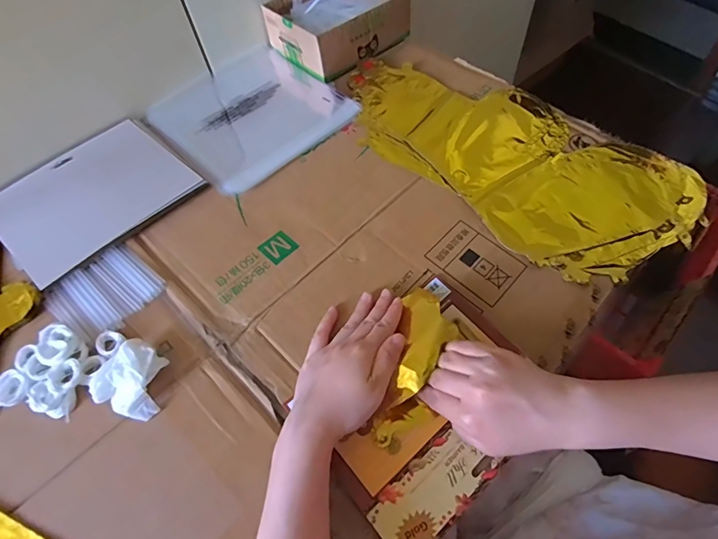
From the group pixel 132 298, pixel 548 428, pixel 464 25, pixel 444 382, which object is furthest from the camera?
pixel 464 25

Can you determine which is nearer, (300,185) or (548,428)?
(548,428)

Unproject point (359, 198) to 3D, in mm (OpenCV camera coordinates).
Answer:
(3, -86, 509)

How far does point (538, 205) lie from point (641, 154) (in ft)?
0.550

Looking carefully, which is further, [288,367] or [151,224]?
[151,224]

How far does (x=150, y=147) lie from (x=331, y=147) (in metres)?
0.226

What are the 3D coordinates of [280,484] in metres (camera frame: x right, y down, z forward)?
(-0.053, 0.150, 0.313)

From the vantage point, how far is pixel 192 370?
0.413 m

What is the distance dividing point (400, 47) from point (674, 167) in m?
0.434

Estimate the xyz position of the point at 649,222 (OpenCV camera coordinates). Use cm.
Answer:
(33.1, -5.4, 46.1)

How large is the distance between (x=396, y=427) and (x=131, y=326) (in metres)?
0.274

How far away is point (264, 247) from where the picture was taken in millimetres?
480

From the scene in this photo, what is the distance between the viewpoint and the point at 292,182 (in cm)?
52.3

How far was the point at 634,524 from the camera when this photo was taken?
400mm

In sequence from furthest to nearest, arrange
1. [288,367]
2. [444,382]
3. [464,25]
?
[464,25] > [288,367] > [444,382]

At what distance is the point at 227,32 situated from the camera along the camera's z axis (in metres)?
0.654

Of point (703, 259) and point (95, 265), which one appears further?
point (703, 259)

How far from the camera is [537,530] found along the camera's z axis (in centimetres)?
43.6

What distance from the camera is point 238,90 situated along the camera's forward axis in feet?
2.230

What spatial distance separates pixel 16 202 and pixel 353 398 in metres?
0.465

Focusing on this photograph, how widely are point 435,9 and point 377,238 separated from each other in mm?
1170

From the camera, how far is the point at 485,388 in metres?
0.323

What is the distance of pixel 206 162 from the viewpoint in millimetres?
548
